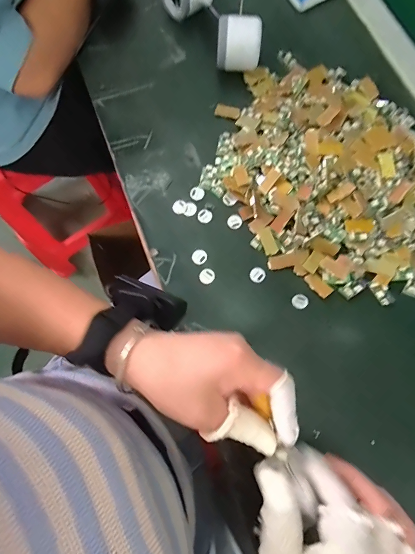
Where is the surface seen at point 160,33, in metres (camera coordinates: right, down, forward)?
(-0.069, -0.354, 0.491)

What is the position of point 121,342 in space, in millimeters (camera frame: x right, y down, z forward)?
(-64, 49, 252)

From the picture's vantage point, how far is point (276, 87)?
0.457 metres

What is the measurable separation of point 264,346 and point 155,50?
438mm

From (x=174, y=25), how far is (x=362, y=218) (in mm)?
390

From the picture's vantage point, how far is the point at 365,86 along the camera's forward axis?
0.455m

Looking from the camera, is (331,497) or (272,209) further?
(272,209)

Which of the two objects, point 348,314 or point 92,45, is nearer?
point 348,314

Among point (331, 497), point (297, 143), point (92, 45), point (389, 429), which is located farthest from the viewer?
point (92, 45)

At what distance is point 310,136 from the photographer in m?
0.412

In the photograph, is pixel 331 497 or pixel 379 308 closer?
pixel 331 497

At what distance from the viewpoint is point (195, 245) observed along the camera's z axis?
0.396 metres

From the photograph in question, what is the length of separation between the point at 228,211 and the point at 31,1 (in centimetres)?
35.2

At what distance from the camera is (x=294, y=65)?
0.475 meters

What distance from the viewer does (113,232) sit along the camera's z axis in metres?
1.025

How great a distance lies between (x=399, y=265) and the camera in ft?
1.251

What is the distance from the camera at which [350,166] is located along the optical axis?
39.7cm

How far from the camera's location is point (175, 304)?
307 millimetres

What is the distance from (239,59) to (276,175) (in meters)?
0.172

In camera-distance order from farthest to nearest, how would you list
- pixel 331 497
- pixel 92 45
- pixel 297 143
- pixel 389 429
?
pixel 92 45, pixel 297 143, pixel 389 429, pixel 331 497

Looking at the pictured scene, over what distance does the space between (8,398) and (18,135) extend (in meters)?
0.575

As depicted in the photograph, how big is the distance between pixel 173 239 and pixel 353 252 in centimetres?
20.9

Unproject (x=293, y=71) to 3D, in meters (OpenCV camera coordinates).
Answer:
(0.119, -0.284, 0.467)
